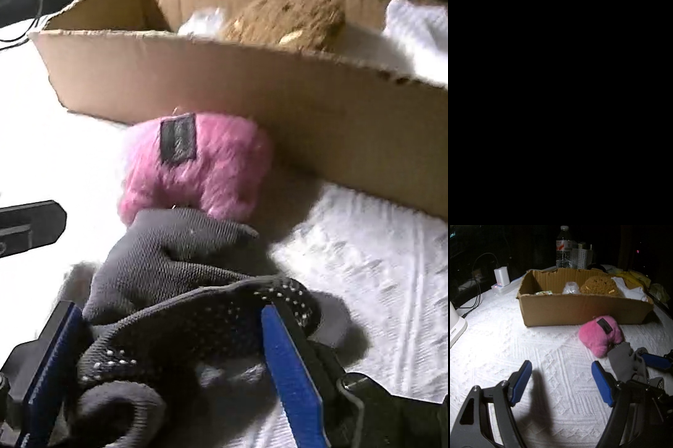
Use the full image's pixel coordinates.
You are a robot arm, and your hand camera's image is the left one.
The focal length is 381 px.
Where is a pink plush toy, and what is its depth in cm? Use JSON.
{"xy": [194, 169], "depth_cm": 15.7}
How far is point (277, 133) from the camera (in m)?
0.166
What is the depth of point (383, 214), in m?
0.154
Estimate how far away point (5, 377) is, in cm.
7.4
